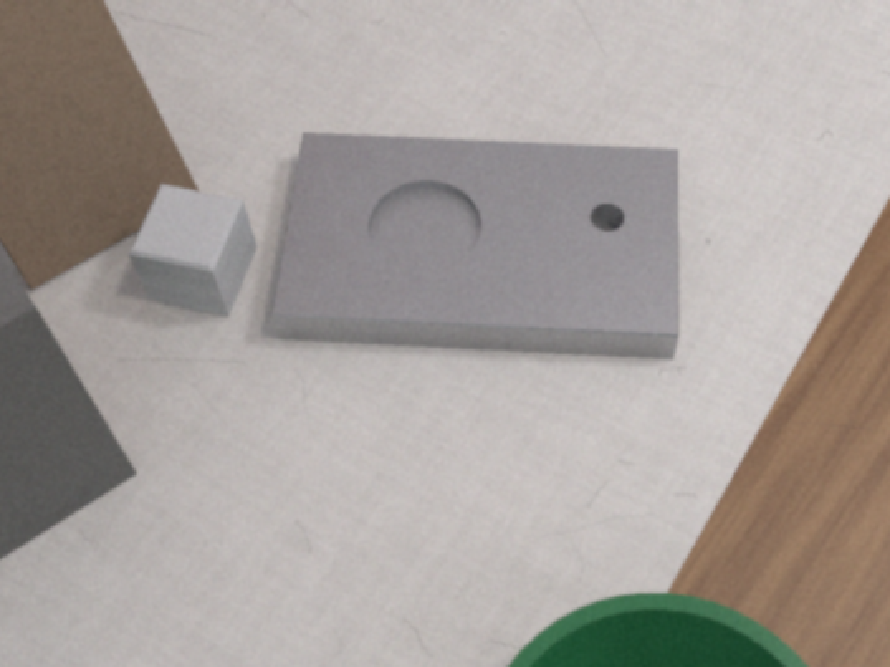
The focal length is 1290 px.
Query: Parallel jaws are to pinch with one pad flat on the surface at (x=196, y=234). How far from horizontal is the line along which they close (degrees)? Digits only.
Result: 90
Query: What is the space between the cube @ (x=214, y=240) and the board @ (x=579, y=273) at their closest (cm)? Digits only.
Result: 1.2
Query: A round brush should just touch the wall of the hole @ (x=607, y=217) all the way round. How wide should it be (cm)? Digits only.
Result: 1.1
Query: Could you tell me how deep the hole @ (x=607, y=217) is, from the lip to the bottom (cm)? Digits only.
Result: 1.0
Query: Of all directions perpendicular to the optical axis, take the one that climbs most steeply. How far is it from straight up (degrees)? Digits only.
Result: 59
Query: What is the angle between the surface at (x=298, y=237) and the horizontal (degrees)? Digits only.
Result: 0
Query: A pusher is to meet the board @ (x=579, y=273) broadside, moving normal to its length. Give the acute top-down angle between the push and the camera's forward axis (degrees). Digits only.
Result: 5
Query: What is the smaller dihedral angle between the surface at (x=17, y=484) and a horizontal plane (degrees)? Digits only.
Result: 90
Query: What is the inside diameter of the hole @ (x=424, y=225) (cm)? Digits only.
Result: 3.6
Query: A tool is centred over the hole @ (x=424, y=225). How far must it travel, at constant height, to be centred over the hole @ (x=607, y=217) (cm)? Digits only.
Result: 5.8
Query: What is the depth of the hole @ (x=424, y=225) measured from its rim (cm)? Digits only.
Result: 0.4
